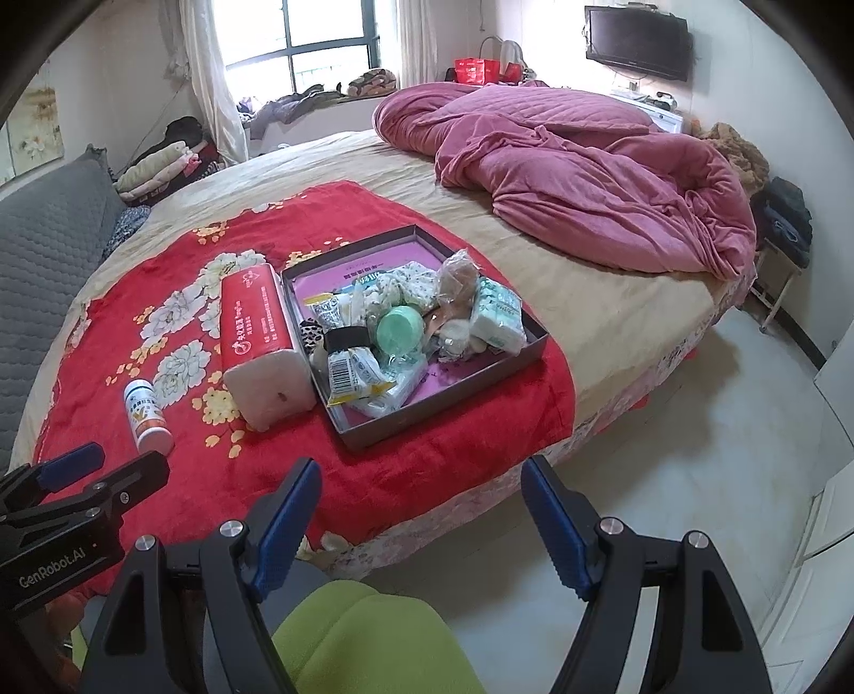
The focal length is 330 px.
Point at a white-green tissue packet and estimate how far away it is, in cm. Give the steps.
Location: (497, 318)
Opposite edges: (472, 308), (522, 322)
Size in the image = √((522 − 472)² + (322 − 308)²) = 52 px
Actual size ≈ 4.8 cm
Depth = focal length × actual size ÷ size in the image = 330 × 4.8 ÷ 52 = 30.5 cm
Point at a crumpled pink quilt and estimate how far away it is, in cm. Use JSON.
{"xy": [577, 182], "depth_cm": 44.2}
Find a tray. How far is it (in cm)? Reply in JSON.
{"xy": [443, 401], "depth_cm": 29.4}
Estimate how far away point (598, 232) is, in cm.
42.6
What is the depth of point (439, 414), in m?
0.302
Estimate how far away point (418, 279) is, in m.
0.350
